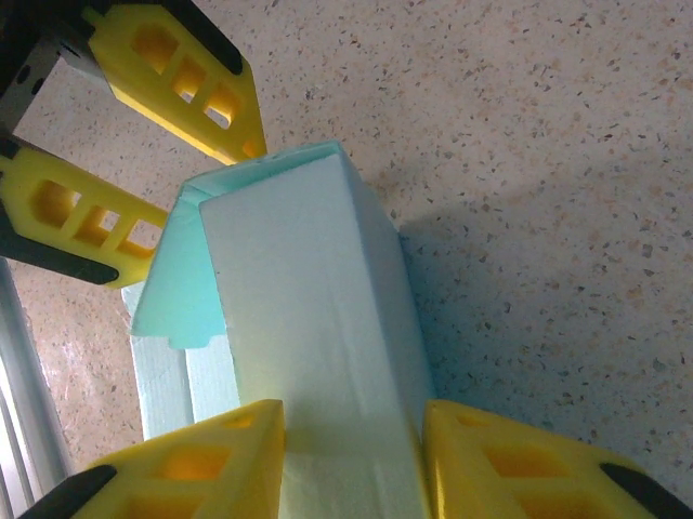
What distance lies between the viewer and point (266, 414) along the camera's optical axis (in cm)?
8.2

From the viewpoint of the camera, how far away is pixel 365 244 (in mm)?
93

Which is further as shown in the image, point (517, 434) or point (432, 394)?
point (432, 394)

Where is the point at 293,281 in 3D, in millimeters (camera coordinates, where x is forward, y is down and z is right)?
(97, 4, -12)

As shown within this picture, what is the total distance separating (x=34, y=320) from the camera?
324 mm

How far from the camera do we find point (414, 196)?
0.191 meters

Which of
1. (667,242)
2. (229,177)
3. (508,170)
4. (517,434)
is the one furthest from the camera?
(508,170)

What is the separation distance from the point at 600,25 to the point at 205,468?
0.198m

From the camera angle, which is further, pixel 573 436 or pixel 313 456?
pixel 573 436

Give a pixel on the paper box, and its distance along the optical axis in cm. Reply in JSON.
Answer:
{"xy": [314, 324], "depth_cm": 9.4}

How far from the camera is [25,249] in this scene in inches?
4.02

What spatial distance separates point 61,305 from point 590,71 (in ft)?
1.161

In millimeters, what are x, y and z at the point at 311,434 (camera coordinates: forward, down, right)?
(91, 37, -8)

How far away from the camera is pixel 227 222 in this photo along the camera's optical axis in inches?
4.11

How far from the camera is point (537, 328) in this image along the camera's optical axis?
6.45 inches

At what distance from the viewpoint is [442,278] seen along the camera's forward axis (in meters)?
0.182

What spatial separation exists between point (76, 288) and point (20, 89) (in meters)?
0.210

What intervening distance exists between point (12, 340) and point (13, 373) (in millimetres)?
27
